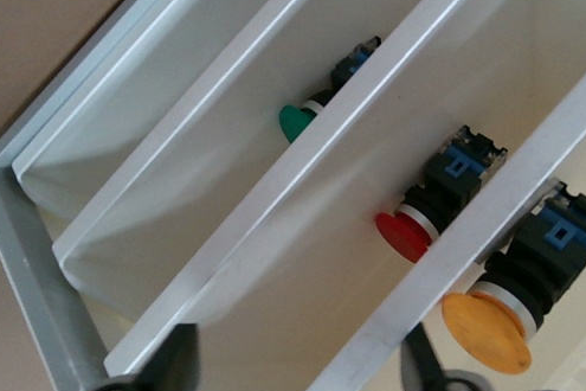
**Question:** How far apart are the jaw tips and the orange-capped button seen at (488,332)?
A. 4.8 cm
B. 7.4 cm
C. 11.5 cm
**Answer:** B.

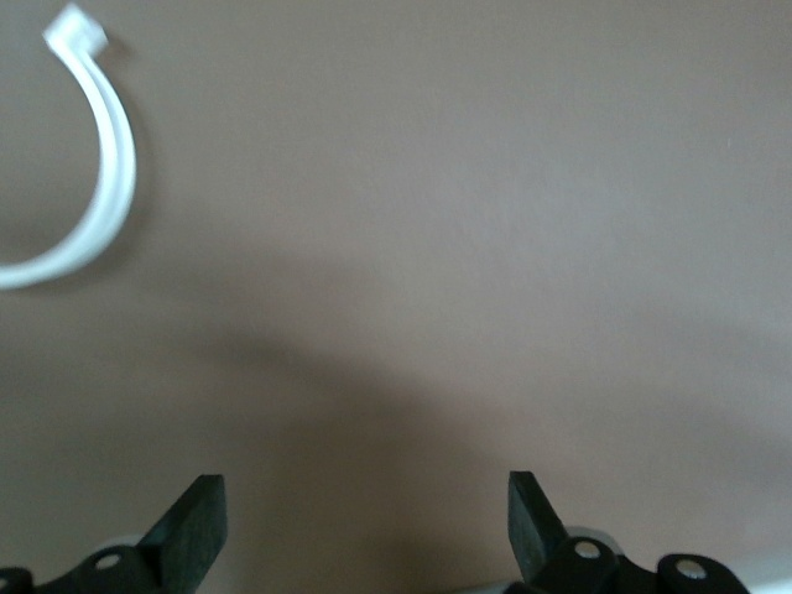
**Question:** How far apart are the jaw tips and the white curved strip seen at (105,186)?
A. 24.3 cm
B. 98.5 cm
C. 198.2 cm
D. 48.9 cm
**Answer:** A.

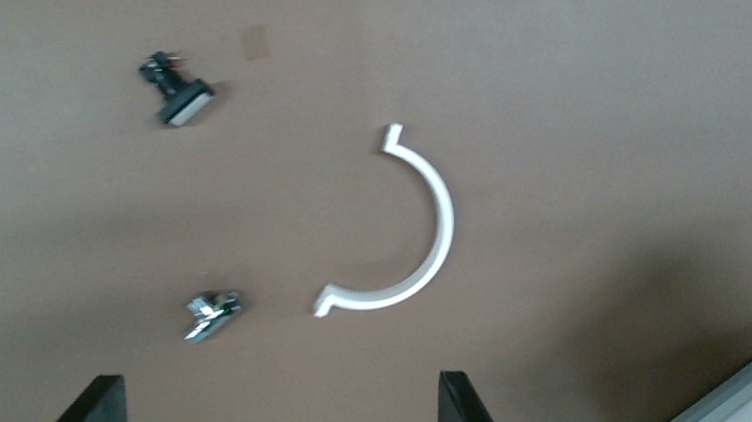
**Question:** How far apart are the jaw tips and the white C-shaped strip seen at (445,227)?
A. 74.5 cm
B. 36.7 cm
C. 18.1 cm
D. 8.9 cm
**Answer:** B.

